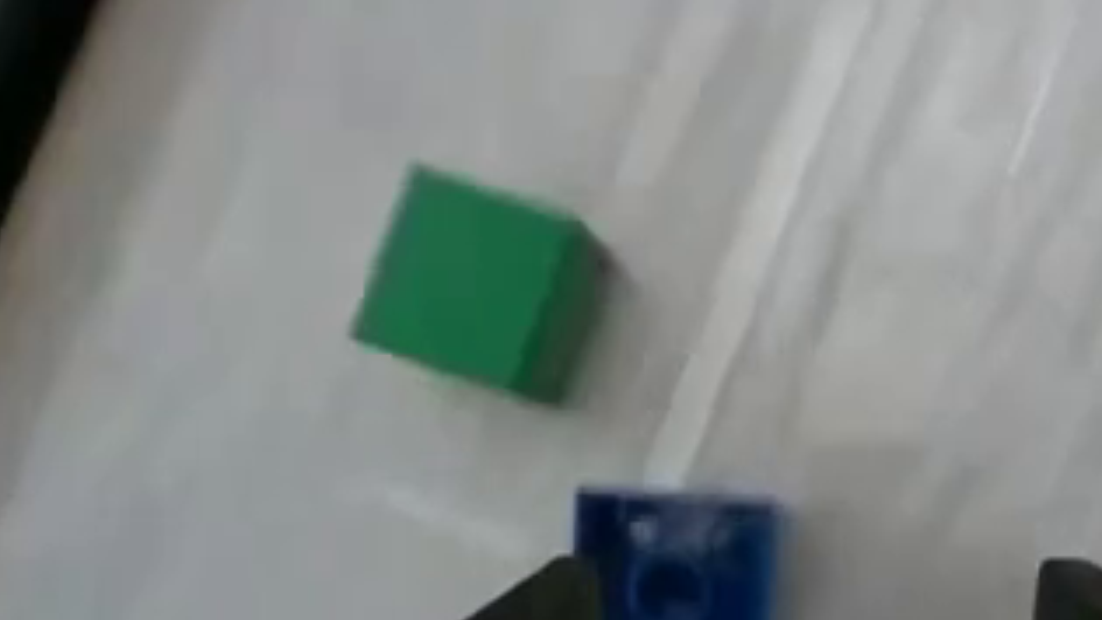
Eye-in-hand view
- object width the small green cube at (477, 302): 0.04 meters
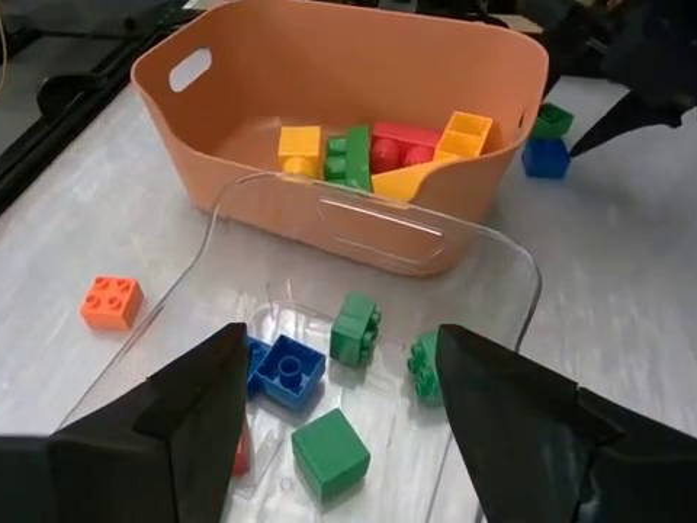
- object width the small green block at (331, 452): 0.03 meters
